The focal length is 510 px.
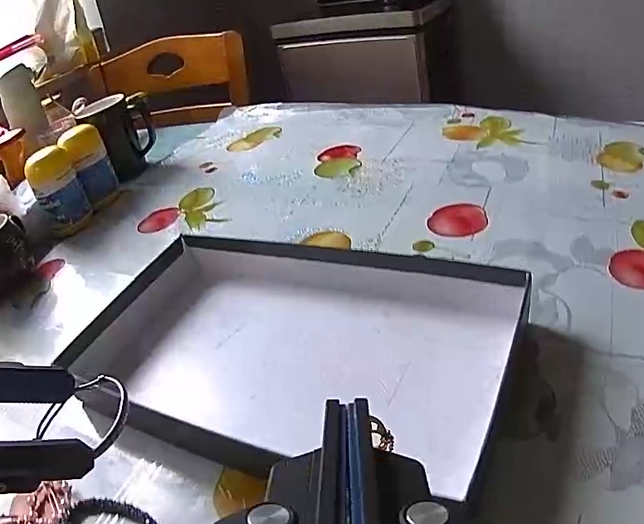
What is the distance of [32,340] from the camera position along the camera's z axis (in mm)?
429

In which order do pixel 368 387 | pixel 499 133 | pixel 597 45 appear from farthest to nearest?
pixel 597 45, pixel 499 133, pixel 368 387

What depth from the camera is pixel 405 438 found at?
0.27 meters

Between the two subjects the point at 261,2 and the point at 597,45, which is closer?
the point at 597,45

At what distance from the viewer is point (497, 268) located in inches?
12.47

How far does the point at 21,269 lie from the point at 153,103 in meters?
0.61

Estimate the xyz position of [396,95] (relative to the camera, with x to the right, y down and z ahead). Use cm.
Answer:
(18.0, -41.1, 120.8)

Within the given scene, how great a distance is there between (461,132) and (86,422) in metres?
0.52

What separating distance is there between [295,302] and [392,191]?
0.18m

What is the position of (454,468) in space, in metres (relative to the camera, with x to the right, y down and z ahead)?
(0.070, 0.109, 0.248)

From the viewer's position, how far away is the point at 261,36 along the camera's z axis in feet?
5.35

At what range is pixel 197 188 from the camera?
2.017ft

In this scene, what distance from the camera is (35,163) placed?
544 mm

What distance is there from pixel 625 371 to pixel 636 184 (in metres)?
0.26

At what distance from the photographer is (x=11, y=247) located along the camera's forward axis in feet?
1.60

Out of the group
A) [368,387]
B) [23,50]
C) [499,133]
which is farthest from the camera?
[23,50]

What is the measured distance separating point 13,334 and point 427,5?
1.15m

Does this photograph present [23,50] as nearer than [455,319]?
No

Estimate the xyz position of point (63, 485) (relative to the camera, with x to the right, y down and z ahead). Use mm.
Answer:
(-172, 143, 281)

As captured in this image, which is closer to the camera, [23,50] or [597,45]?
[23,50]

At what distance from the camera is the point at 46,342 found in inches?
16.59

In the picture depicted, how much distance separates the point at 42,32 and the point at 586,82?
1.44 metres

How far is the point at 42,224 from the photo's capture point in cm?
58.2
